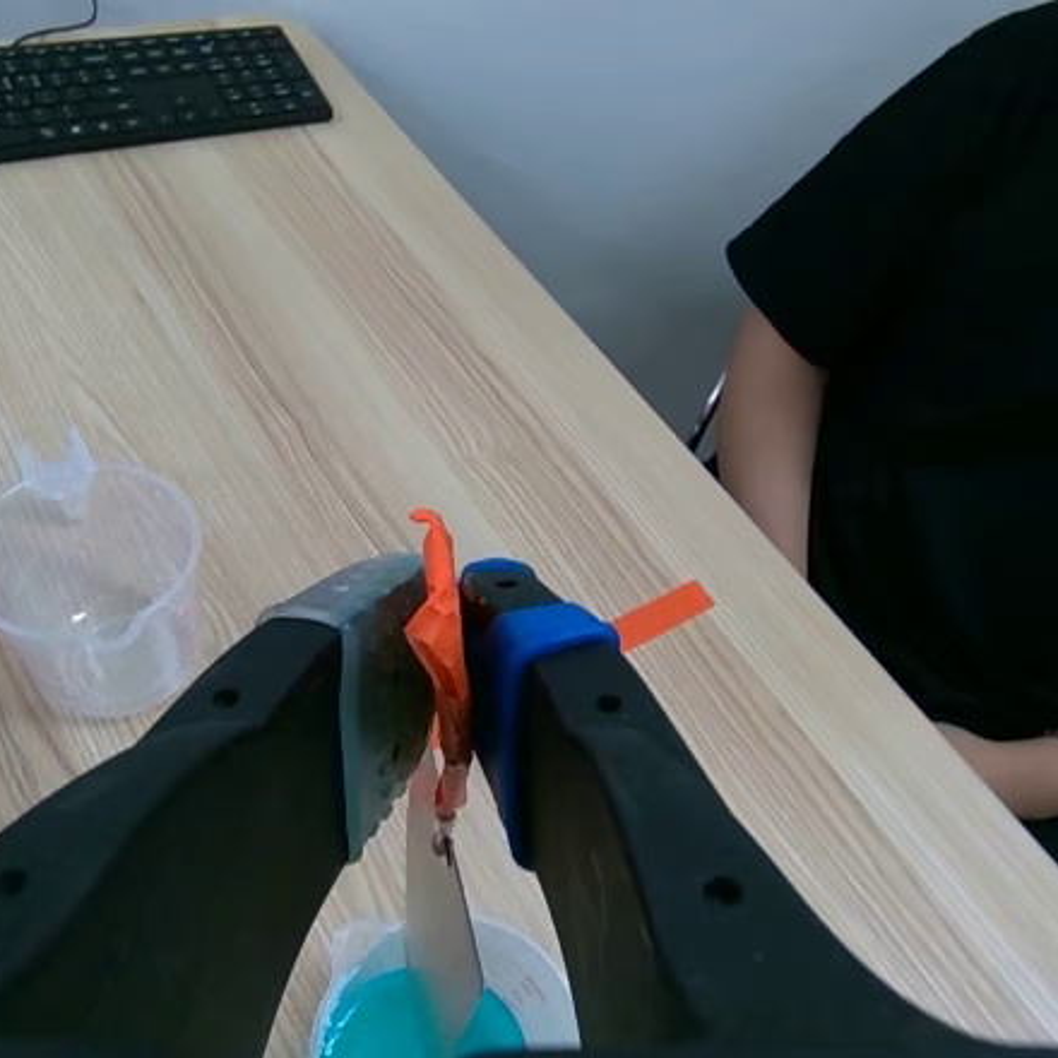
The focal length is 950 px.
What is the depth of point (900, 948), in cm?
44.7
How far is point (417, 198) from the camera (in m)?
0.707
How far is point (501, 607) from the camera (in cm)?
11.1
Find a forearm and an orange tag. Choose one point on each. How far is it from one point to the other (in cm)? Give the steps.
Forearm: pixel (770, 419), depth ~ 74.3 cm
Orange tag: pixel (434, 631), depth ~ 11.3 cm
Gap in the image plane ~ 23.5 cm
Depth gap = 74.3 - 11.3 = 63.0 cm
Total distance = sqrt(gap in the image plane**2 + depth gap**2) = sqrt(23.5**2 + 63.0**2) = 67.2 cm
